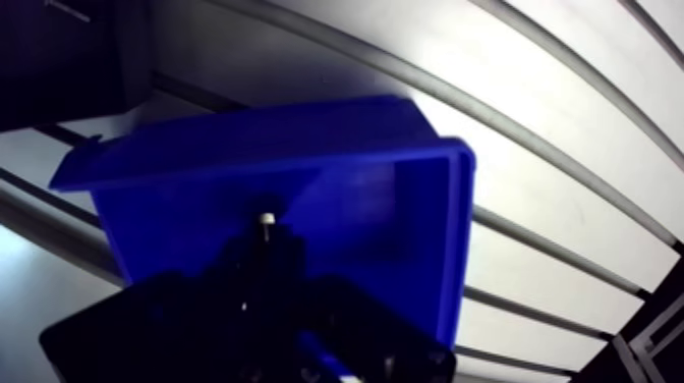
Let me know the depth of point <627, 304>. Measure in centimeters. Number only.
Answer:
24.6
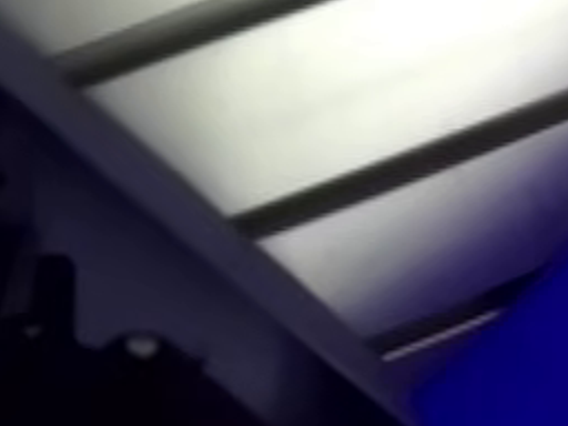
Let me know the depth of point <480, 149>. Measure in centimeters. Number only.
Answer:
20.3
